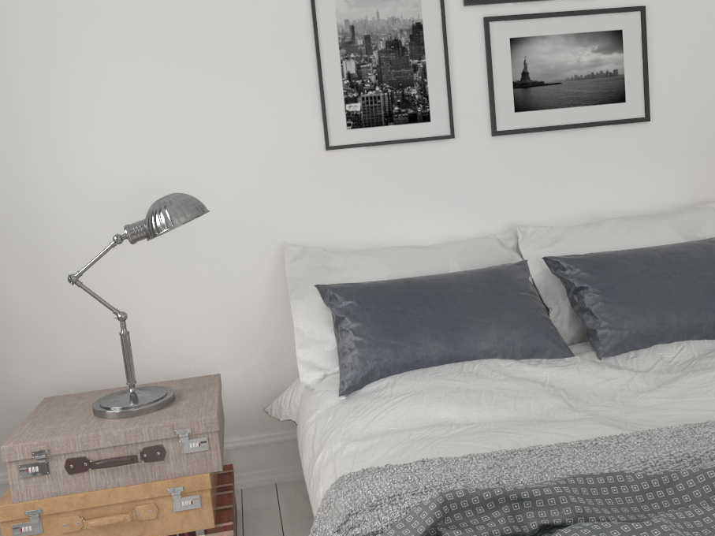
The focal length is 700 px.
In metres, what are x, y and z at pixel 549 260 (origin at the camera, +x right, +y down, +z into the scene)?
(0.74, -0.03, 2.71)

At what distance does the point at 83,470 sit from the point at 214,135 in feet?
4.43

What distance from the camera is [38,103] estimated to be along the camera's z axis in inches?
104

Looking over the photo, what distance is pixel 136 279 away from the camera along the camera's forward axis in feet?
9.12

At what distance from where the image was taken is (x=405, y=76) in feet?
9.43

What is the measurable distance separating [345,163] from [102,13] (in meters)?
1.10

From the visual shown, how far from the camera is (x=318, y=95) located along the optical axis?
283 centimetres

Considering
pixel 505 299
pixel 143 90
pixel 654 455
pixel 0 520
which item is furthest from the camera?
pixel 143 90

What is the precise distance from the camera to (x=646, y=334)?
243 cm

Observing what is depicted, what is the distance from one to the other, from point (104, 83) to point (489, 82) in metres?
1.55

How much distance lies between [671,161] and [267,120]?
5.85ft

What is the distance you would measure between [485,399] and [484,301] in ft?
1.47

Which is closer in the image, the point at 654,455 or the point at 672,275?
the point at 654,455

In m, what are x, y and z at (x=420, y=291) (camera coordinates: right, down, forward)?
(0.22, 0.08, 2.46)

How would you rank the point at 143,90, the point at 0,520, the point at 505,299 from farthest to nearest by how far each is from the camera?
the point at 143,90 > the point at 505,299 > the point at 0,520

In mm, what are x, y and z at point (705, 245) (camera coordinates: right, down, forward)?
(1317, -85, 2683)

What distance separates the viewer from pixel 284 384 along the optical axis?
2932 millimetres

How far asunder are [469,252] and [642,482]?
146 cm

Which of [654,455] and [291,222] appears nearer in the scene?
[654,455]

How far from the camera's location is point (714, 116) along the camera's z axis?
10.3ft

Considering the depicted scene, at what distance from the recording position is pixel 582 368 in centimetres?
226

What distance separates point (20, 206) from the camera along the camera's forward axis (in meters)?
2.67

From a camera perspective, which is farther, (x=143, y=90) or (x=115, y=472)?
(x=143, y=90)
